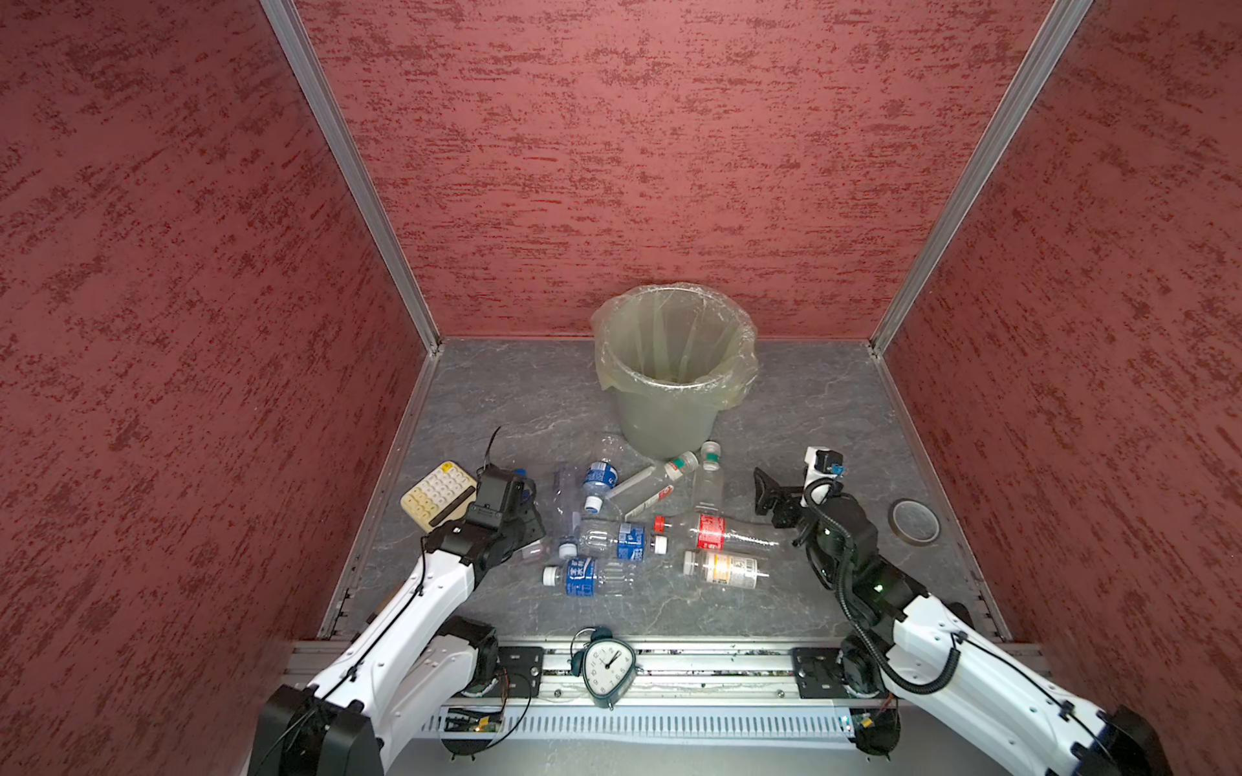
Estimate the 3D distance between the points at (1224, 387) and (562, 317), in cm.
111.3
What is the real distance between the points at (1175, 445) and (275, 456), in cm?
125.1
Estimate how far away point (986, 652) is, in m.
0.511
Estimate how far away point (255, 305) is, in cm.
69.4
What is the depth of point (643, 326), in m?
0.981
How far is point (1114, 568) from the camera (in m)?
0.658
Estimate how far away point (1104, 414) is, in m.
0.673
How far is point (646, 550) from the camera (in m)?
0.843
